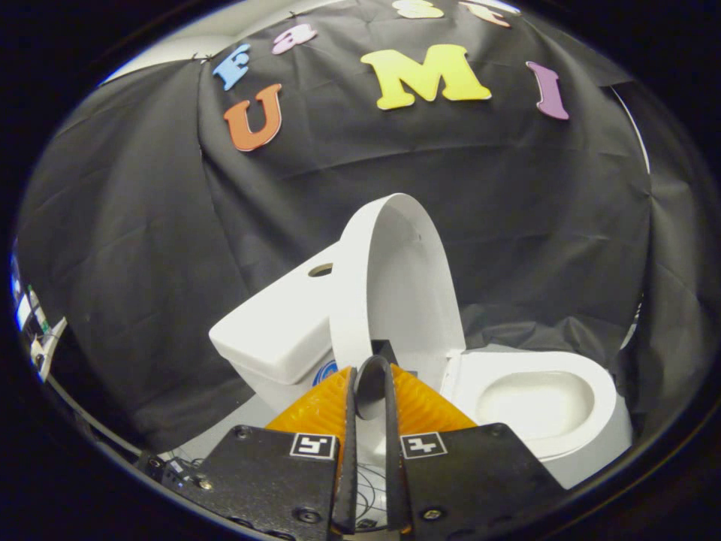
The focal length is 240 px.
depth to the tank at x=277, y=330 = 8.2 inches.
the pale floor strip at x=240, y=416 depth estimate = 34.0 inches.
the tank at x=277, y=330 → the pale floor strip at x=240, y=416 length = 44.6 inches.
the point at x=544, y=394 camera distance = 12.3 inches.
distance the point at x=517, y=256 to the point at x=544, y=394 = 25.6 inches.
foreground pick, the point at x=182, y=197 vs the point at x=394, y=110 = The point at x=394, y=110.
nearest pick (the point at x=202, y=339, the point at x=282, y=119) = The point at x=282, y=119.
